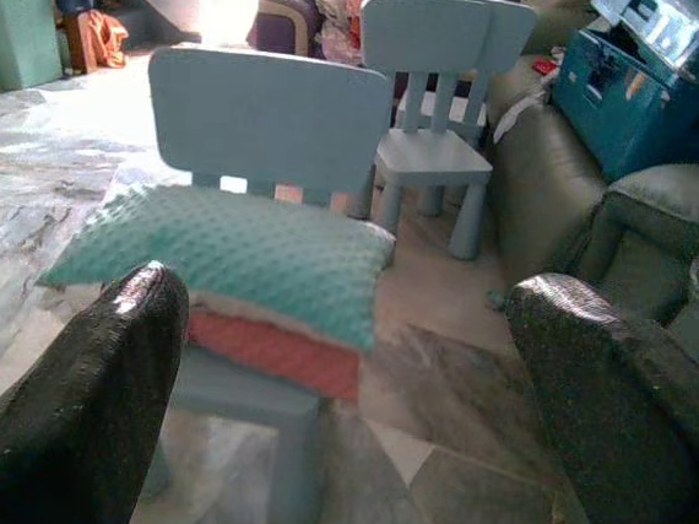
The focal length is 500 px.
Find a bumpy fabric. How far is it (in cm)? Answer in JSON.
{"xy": [305, 263], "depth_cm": 64.8}
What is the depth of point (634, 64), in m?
0.911
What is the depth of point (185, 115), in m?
0.807
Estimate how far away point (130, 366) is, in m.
0.074
